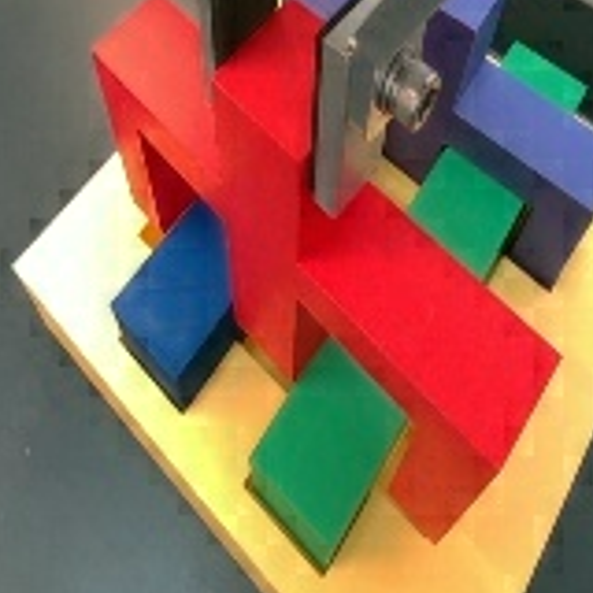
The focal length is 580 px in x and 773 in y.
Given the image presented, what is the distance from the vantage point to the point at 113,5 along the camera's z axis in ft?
1.285

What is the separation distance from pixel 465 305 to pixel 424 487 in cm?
5.6

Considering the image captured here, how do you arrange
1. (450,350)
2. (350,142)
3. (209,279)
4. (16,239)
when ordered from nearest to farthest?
(350,142), (450,350), (209,279), (16,239)

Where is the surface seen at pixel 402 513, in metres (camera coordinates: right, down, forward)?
(0.040, 0.061, 0.226)

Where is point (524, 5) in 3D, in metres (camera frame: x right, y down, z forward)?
(0.137, -0.131, 0.348)

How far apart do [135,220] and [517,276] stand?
0.176 metres

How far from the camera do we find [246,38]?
0.486ft

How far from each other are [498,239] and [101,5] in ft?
0.982

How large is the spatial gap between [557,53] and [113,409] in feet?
0.987

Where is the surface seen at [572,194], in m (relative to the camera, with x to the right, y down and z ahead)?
(0.107, -0.030, 0.230)

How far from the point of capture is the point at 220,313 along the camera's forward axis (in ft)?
0.730

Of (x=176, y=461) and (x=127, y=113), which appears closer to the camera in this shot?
(x=127, y=113)

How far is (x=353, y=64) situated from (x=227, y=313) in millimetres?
126

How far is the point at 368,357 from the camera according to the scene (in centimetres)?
16.5

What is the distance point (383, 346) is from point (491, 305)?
0.031m

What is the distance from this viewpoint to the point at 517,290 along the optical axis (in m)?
0.264

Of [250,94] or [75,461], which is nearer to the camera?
[250,94]

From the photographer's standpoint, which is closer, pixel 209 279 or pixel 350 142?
pixel 350 142

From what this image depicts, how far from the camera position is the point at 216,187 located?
0.176 m

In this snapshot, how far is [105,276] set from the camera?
258mm

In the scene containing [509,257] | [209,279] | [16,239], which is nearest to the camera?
[209,279]

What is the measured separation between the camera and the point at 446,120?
24.9 cm

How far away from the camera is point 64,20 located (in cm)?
38.6
